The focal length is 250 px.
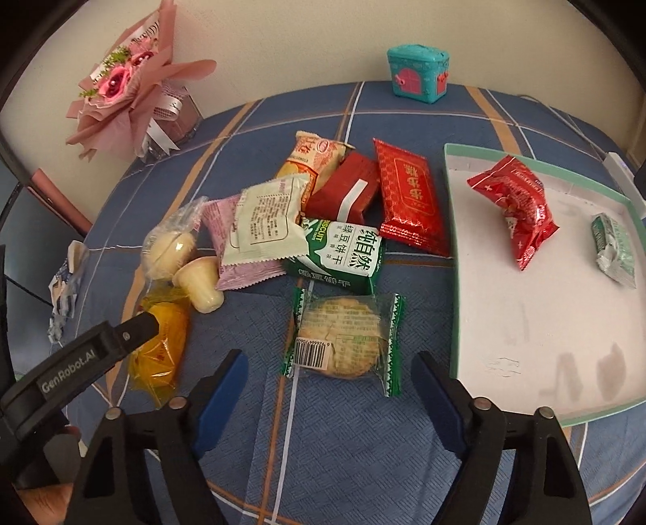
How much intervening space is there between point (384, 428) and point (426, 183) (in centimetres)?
19.5

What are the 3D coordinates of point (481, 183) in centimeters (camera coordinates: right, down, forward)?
(11.4, -7.4, 14.7)

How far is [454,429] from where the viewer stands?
6.3 centimetres

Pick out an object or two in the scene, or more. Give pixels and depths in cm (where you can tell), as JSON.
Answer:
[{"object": "red bag", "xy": [521, 210], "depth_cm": 13.5}, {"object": "green biscuit box", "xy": [343, 255], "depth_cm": 16.6}, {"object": "clear green-edged wrapper", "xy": [343, 339]}, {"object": "white tray", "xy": [491, 296], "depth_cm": 15.2}, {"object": "pink bouquet", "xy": [125, 89]}, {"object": "pudding cup", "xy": [200, 285], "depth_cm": 18.4}]

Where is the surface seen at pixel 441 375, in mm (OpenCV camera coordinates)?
(45, 35, 85)

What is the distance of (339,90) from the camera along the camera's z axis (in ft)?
1.113

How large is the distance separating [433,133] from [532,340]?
243 mm

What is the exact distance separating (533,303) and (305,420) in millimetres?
188

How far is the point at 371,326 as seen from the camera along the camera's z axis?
146 millimetres

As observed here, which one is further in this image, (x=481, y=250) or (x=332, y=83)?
(x=332, y=83)

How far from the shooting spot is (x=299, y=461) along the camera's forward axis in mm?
136

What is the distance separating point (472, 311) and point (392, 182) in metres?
0.114

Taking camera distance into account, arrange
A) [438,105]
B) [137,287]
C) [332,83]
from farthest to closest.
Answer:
1. [332,83]
2. [438,105]
3. [137,287]

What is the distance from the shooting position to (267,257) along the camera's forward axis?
0.563ft

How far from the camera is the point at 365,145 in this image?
245mm

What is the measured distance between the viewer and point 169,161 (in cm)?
38.4

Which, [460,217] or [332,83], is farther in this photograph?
[332,83]

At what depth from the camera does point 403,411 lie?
13.8 cm
